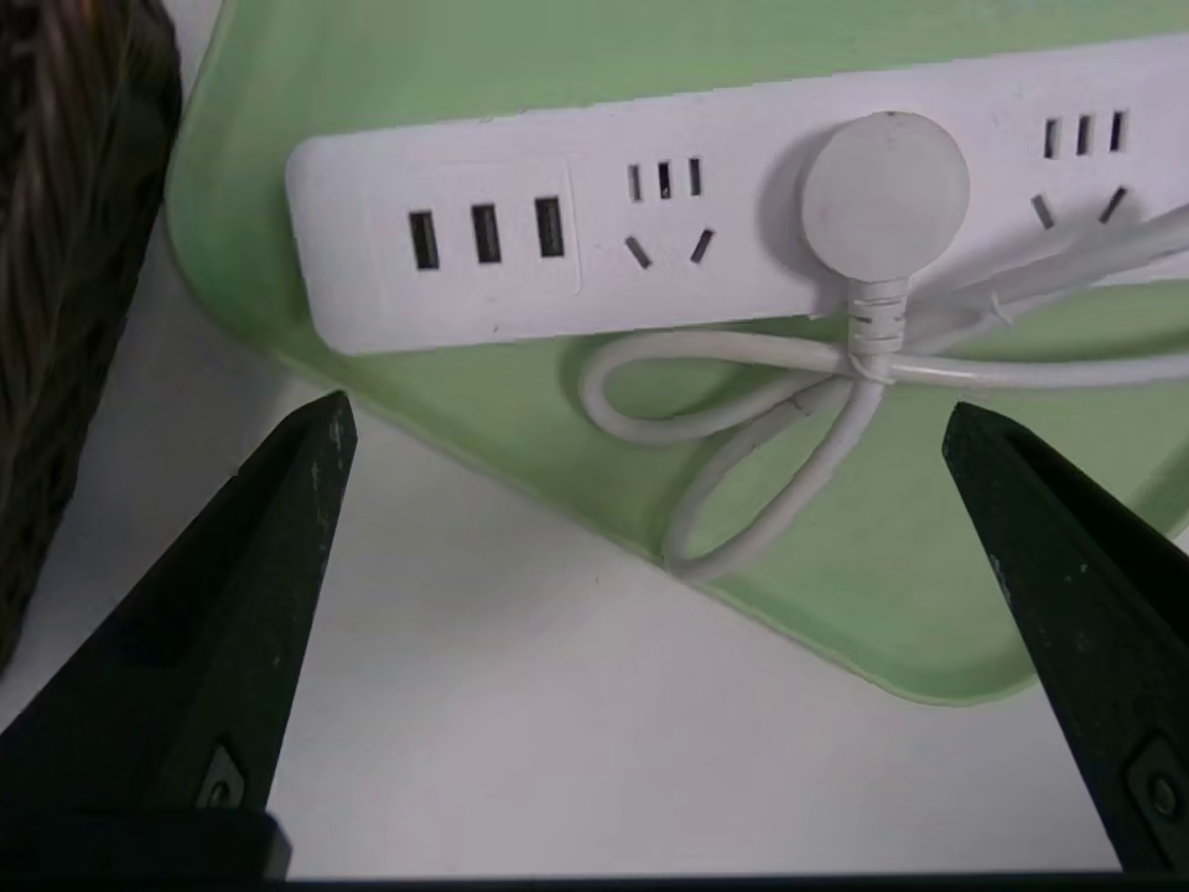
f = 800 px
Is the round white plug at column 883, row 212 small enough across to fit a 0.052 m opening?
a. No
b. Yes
b.

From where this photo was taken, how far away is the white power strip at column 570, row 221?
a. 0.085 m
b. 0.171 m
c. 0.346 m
b.

